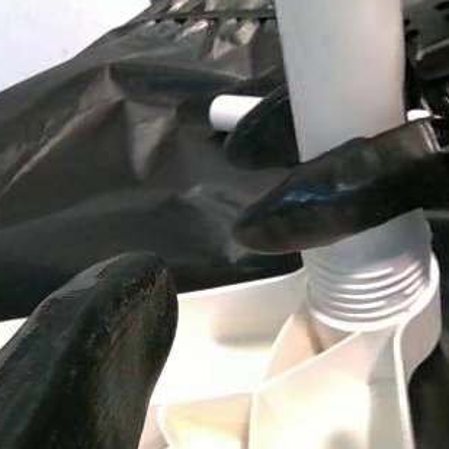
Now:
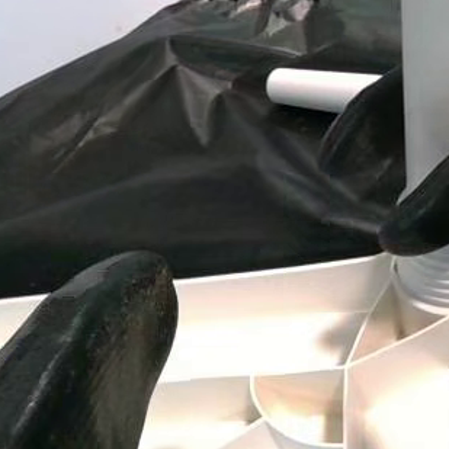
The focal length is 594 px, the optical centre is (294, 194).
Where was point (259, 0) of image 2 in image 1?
[205, 23]
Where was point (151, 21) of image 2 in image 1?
[95, 45]
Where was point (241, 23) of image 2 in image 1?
[186, 47]
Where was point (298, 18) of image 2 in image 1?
[243, 41]
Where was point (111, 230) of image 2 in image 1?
[40, 267]
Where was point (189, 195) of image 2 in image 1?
[123, 228]
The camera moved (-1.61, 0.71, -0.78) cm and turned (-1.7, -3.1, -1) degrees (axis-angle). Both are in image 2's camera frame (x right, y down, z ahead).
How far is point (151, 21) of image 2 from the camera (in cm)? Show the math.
Same point in image 1: (95, 45)
Lens distortion: small
Without the rotation = (95, 45) rotated by (1.7, 3.1, 1) degrees = (131, 26)
Shift in x = 131 - 151 = -20 px
Pixels from centre = 131 - 294 = -163 px
Depth = (focal length × move right - pixels from centre × move ahead) / shift = (594 × (-1.61) - (-163) × (-0.78)) / (-20) = (-956.34 - 127.14) / (-20) = -1083.48 / (-20) = 54.2 cm
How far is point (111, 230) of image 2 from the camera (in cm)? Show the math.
Same point in image 1: (40, 267)
Lens distortion: small
Without the rotation = (40, 267) rotated by (1.7, 3.1, 1) degrees = (77, 244)
Shift in x = 77 - 111 = -34 px
Pixels from centre = 77 - 294 = -217 px
Depth = (focal length × move right - pixels from centre × move ahead) / shift = (594 × (-1.61) - (-217) × (-0.78)) / (-34) = (-956.34 - 169.26) / (-34) = -1125.6 / (-34) = 33.1 cm
